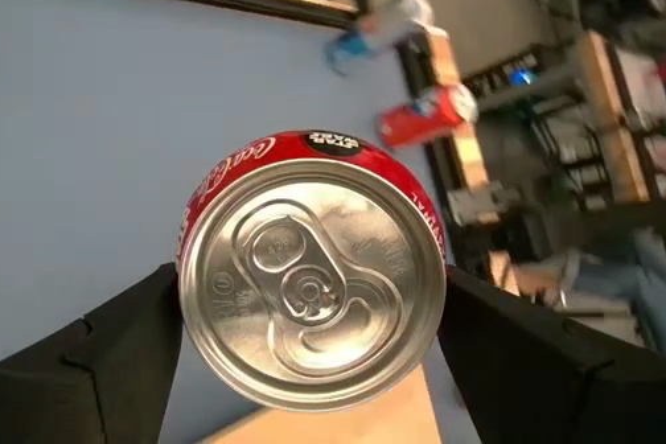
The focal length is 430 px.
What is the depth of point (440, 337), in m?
0.100
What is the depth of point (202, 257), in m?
0.091
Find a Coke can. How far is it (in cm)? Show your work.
Pixel: (426, 119)
Edge pixels: (382, 136), (471, 96)
Span in the image = √((471 − 382)² + (136 − 96)²) = 98 px
True span ≈ 13.2 cm
Depth = focal length × true span ÷ span in the image = 430 × 13.2 ÷ 98 = 57.9 cm
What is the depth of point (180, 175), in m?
0.425
